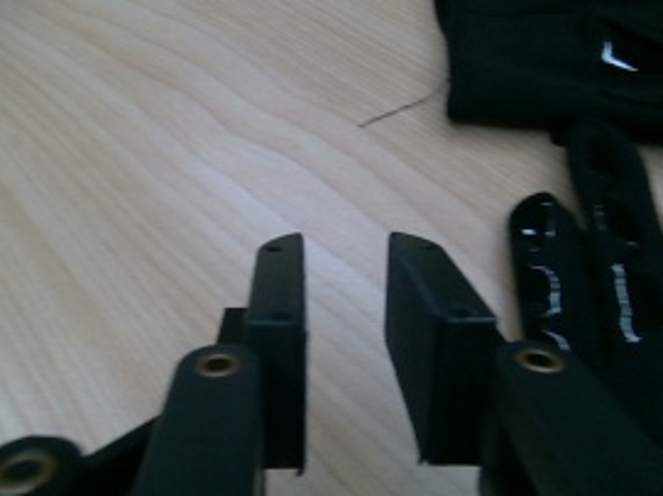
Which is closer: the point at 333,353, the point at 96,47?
The point at 333,353

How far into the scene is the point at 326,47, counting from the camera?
20.7 cm

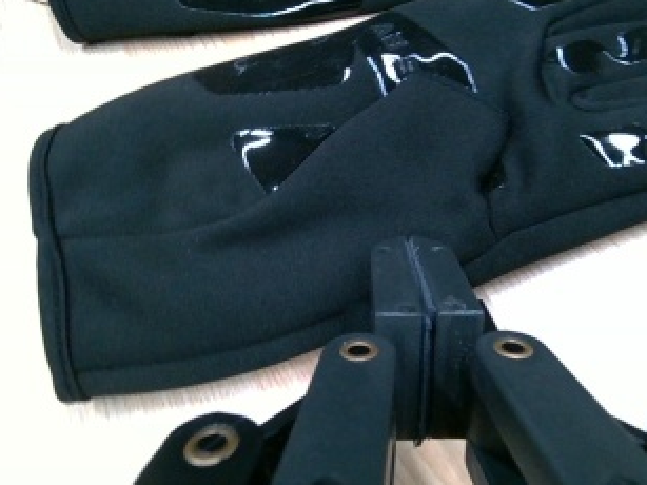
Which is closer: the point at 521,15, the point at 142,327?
The point at 142,327

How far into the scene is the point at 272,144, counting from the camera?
14.4 cm

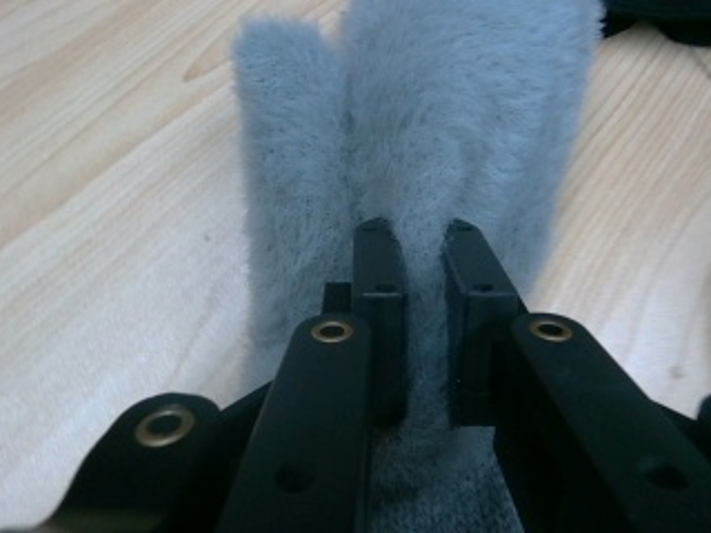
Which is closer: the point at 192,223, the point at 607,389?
The point at 607,389

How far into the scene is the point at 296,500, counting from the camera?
4.8 cm

